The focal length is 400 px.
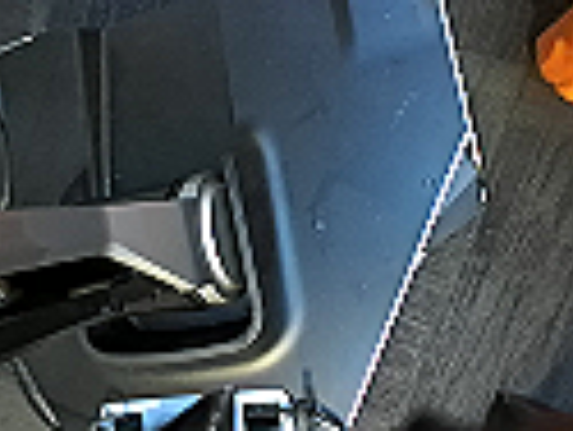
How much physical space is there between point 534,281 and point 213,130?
1.775 ft

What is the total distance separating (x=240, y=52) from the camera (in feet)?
1.463

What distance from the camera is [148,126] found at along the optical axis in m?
0.473

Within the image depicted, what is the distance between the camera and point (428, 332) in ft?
2.197

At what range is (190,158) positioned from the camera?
0.456 metres

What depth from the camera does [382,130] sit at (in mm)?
398

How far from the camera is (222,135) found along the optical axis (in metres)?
0.450

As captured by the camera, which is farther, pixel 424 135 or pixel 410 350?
pixel 410 350

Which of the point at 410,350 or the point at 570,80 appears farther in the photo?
the point at 410,350

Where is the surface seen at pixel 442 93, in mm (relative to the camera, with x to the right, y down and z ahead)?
(152, -118, 386)

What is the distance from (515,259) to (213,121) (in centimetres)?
51.0

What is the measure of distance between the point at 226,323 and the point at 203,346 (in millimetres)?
33

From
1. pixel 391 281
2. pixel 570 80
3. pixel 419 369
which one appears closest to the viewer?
pixel 391 281

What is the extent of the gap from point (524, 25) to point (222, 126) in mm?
497

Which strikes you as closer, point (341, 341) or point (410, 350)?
point (341, 341)

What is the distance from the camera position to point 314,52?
422mm

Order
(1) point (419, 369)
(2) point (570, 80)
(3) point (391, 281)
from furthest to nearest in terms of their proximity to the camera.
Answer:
(1) point (419, 369) → (2) point (570, 80) → (3) point (391, 281)

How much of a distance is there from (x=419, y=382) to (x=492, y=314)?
171 millimetres

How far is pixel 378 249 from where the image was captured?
0.388 m

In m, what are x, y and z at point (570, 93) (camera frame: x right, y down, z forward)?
(0.399, -0.171, 0.550)

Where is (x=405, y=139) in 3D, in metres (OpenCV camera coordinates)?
(0.117, -0.074, 0.391)

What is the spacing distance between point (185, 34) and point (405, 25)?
0.245 meters

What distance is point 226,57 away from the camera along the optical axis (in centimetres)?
45.1
